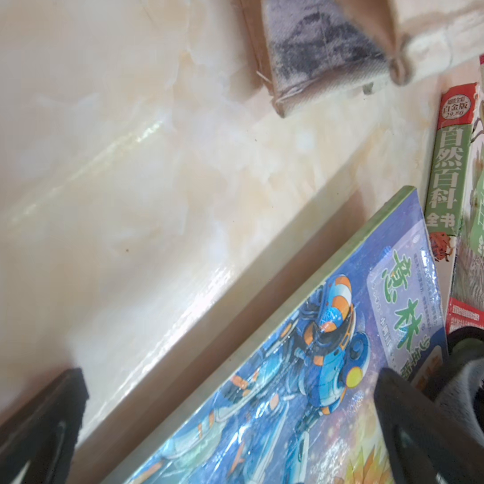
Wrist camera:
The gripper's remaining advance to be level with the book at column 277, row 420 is 2 cm.
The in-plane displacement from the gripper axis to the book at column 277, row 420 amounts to 2 cm to the right and 5 cm down.
